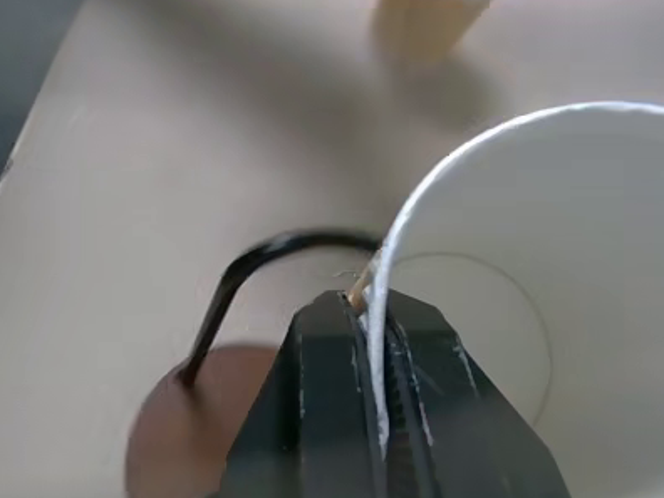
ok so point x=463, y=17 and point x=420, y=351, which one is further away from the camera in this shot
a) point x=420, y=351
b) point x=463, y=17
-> b
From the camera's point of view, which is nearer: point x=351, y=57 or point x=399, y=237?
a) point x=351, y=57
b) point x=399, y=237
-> b
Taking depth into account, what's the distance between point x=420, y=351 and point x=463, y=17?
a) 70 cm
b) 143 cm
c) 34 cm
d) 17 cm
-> c
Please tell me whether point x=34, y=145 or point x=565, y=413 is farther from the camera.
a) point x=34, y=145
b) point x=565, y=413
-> a
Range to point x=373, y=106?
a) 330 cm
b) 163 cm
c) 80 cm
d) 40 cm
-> d
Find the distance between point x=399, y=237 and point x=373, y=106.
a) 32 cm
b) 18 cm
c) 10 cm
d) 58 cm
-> a
